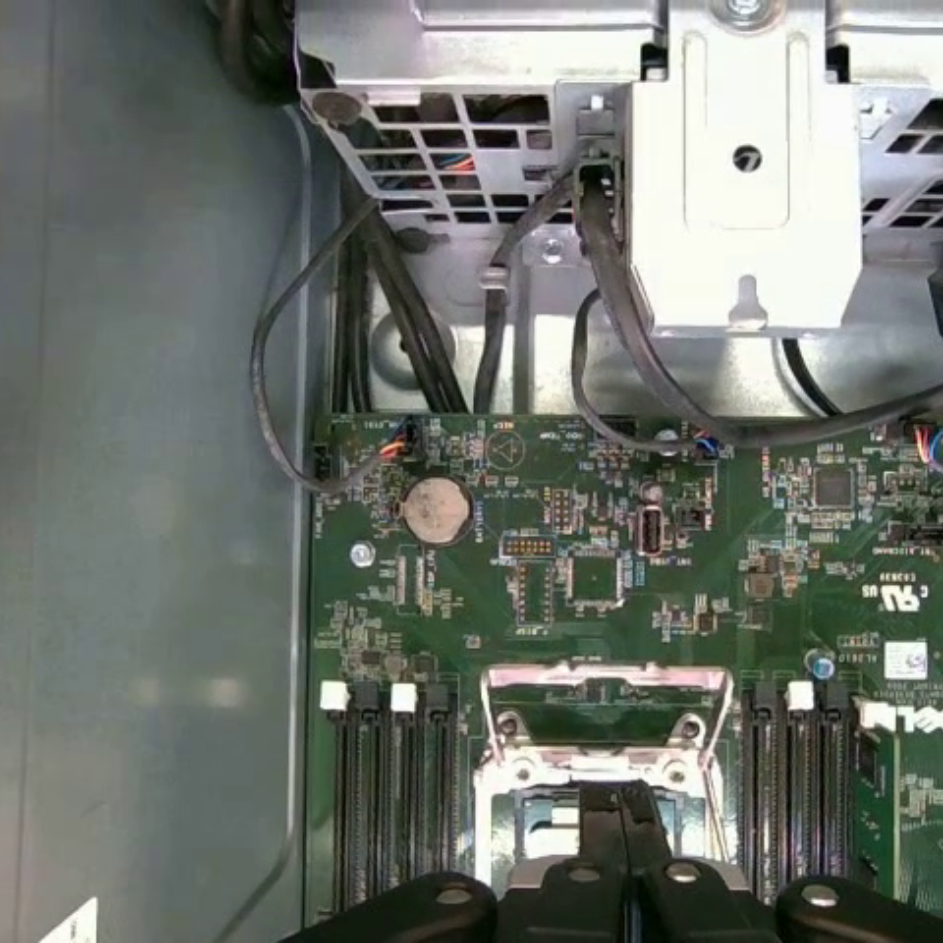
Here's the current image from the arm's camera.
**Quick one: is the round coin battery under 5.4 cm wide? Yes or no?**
Yes

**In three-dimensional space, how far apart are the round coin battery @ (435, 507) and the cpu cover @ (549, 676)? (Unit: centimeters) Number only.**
6.3

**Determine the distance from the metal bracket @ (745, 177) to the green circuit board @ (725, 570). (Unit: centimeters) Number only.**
12.1

